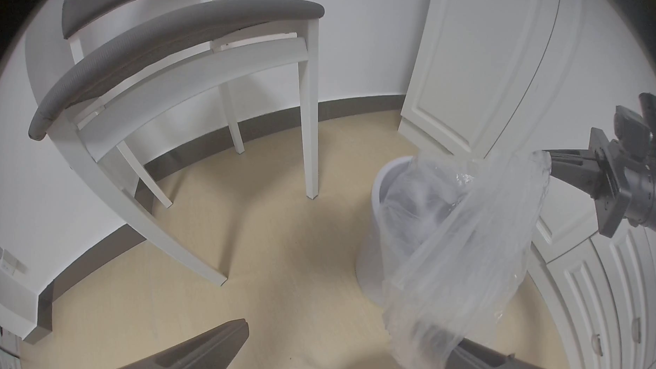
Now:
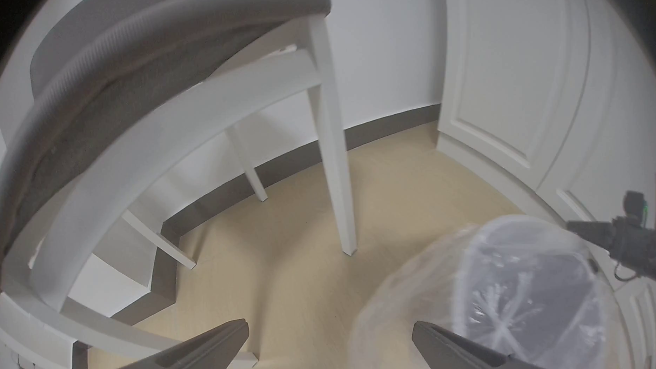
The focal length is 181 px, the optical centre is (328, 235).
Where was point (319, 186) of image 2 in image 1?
[291, 146]
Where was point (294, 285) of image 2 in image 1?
[263, 218]
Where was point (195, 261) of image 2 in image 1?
[171, 200]
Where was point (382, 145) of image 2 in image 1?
[352, 121]
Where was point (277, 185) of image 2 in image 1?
[254, 142]
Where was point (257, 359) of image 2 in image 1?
[226, 277]
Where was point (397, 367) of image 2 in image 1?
[344, 283]
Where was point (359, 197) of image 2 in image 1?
[324, 158]
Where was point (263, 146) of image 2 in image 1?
[248, 105]
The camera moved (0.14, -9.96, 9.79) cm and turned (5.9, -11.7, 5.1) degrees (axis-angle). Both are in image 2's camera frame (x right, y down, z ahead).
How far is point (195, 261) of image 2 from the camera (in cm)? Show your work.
Match in image 1: (171, 200)
Lens distortion: too large to triangulate
Estimated depth ~ 50.9 cm
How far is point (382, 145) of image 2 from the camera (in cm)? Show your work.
Match in image 1: (352, 121)
Lens distortion: too large to triangulate
Estimated depth ~ 69.1 cm
